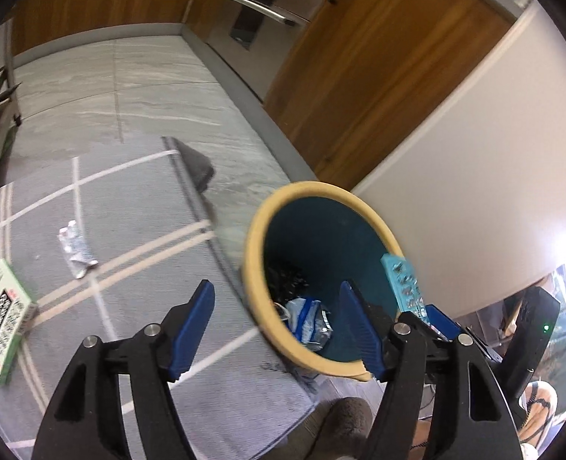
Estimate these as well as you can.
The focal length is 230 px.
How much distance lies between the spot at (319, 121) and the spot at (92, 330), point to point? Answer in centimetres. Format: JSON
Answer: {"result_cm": 60.5}
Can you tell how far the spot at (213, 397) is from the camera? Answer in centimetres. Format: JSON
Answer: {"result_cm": 16.6}
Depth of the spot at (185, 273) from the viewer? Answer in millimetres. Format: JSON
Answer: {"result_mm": 214}
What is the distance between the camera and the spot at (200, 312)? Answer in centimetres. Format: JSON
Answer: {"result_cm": 9.1}
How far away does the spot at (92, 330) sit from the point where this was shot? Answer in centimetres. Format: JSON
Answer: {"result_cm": 14.3}
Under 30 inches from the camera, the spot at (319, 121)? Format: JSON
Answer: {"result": true}
